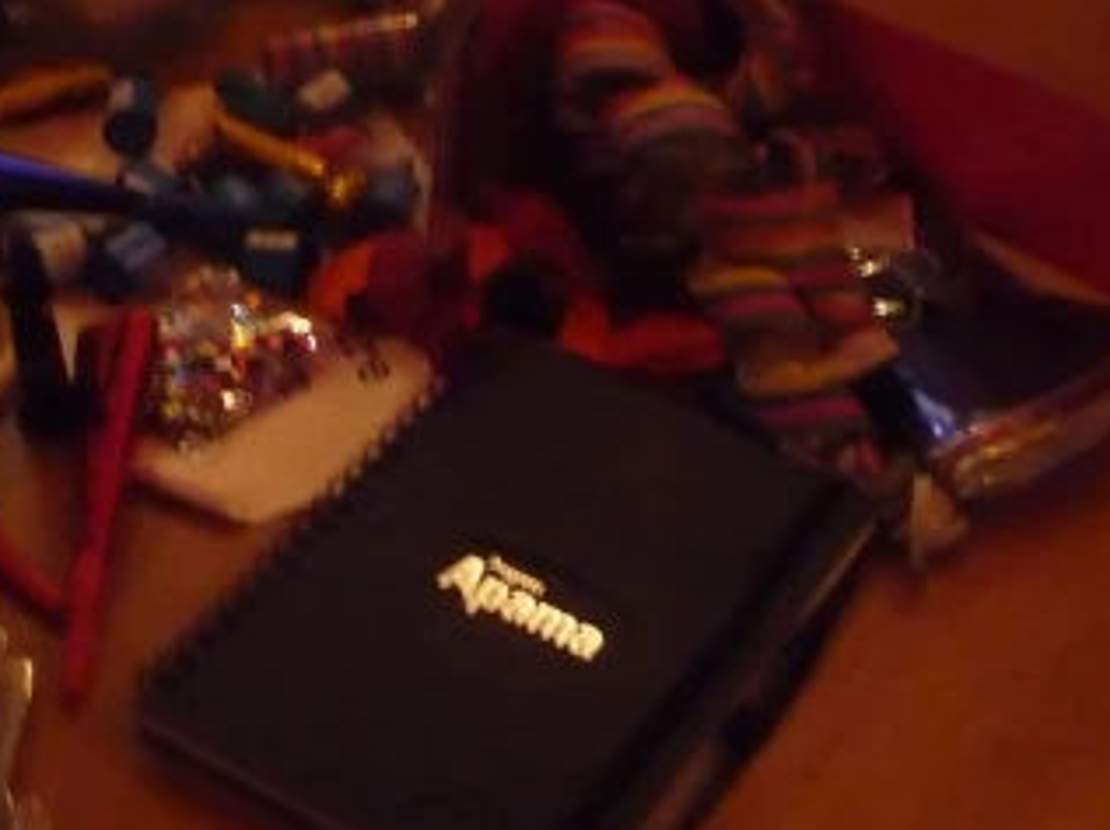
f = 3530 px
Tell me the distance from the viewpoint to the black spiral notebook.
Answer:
1098mm.
